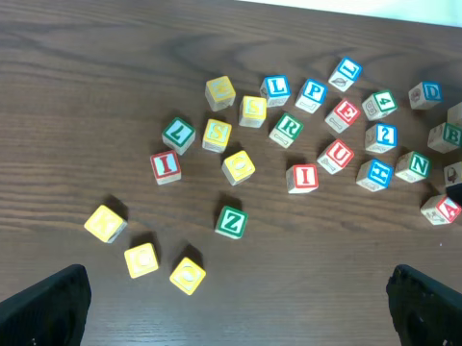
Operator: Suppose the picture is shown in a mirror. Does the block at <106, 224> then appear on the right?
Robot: Yes
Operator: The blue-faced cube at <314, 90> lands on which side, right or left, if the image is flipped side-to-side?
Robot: Left
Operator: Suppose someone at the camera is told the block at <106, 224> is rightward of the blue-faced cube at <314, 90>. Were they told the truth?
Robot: No
